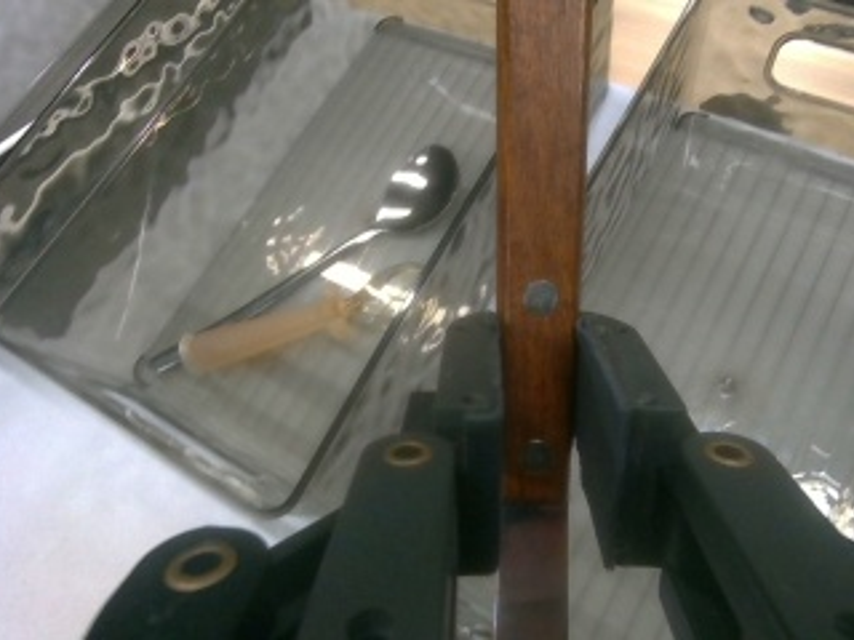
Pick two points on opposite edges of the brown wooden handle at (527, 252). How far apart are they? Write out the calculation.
Real span ≈ 1.1 cm
Edge pixels: (500, 252), (577, 252)
Span in pixels = 577 − 500 = 77 px
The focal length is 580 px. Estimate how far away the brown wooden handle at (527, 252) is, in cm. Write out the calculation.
Depth = focal length × real span ÷ span in pixels = 580 × 1.1 ÷ 77 = 8.3 cm
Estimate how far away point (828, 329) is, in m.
0.25
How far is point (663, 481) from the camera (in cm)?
7.2
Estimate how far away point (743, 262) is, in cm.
26.5
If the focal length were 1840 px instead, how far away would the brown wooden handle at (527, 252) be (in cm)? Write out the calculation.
Depth = focal length × real span ÷ span in pixels = 1840 × 1.1 ÷ 77 = 26.3 cm
